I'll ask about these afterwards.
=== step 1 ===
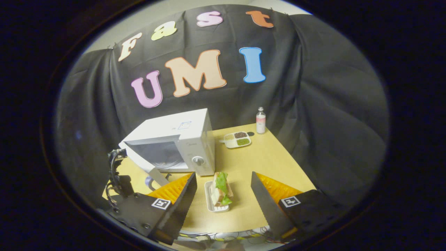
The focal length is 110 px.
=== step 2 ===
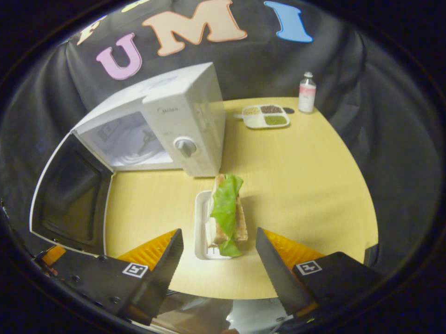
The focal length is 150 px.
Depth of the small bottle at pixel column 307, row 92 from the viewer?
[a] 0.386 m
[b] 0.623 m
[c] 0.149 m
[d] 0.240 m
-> [a]
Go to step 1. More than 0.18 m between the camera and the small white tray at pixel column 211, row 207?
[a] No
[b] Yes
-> [b]
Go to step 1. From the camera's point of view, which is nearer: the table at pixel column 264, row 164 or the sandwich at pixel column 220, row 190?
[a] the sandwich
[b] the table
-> [a]
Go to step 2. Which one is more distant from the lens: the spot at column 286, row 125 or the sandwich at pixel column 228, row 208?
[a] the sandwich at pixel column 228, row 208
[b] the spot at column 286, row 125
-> [b]
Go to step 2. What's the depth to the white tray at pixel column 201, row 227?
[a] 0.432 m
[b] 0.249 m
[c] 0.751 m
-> [b]
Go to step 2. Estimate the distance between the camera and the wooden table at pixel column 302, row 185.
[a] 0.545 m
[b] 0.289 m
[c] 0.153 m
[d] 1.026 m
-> [b]
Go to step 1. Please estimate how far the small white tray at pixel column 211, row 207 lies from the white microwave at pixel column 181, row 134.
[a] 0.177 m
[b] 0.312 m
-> [b]
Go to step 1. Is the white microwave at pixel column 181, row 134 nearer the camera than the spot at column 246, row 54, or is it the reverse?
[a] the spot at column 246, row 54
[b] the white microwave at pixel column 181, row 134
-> [b]
